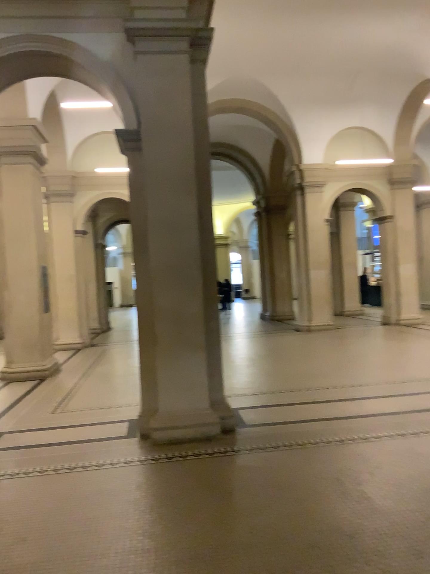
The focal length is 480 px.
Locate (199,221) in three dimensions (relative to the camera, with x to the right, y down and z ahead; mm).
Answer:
(-150, -596, 4828)

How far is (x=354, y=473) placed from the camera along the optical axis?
369 cm

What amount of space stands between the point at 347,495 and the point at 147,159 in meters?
3.52

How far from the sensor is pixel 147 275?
4.87 m

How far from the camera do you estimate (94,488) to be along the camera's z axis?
3695 mm

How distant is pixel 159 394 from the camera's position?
4.86 metres

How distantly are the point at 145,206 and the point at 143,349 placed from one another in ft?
4.84

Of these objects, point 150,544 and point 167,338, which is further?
point 167,338

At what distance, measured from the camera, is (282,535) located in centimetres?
289

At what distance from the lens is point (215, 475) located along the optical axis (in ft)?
12.5

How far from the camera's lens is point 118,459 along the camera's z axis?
427cm

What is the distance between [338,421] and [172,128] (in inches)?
136

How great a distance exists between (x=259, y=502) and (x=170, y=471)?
0.94 metres

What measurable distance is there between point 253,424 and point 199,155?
9.31ft

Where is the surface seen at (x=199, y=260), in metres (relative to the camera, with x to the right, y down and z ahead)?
(-0.15, -0.21, 4.84)

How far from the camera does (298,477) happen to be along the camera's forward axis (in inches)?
144

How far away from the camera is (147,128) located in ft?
16.0

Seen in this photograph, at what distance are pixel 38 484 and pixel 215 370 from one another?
76.4 inches

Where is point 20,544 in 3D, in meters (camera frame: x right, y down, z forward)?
(-1.19, 1.62, 2.91)
